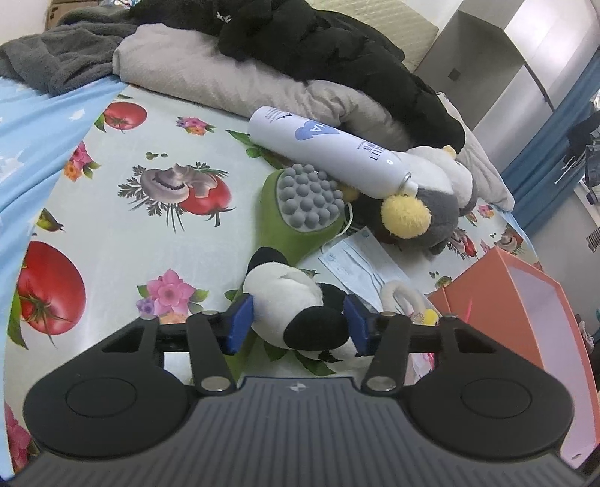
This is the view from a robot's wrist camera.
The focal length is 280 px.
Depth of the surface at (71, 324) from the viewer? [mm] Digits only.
144

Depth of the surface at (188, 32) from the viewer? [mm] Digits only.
427

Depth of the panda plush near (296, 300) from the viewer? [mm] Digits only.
151

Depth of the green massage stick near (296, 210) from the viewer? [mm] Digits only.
276

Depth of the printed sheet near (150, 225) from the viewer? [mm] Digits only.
234

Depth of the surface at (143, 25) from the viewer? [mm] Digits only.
437

